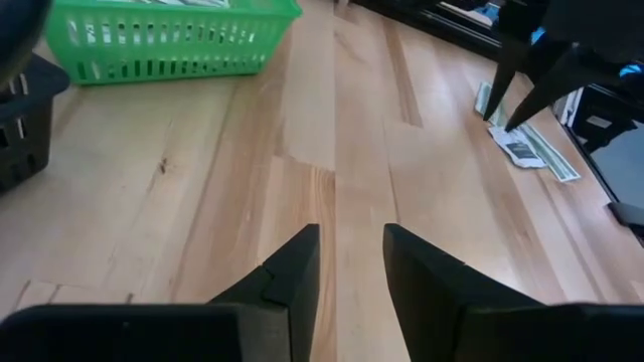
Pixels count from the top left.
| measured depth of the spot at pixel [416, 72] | 364 mm |
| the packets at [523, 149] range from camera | 341 mm |
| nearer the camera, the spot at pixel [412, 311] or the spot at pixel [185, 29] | the spot at pixel [412, 311] |
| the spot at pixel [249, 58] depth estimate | 239 mm |
